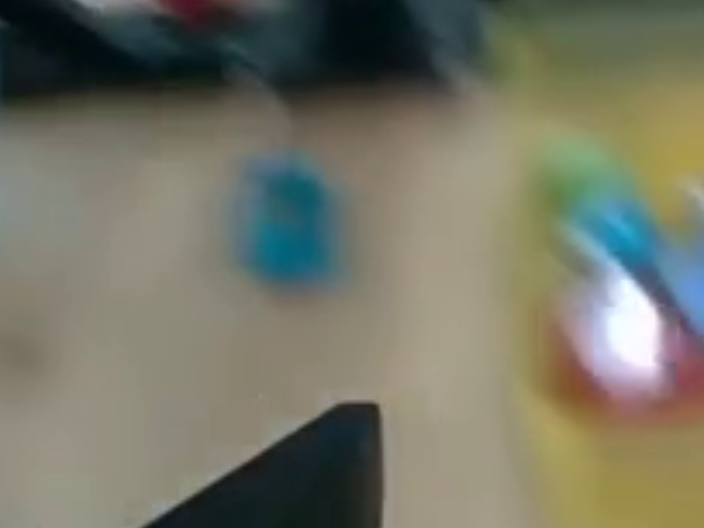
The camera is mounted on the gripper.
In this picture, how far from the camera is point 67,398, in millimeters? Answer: 454
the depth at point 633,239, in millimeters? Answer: 430
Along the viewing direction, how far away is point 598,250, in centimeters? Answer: 42.7
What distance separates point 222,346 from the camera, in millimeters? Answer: 463
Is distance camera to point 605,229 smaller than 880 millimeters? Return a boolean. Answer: true
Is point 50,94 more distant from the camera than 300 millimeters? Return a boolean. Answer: true
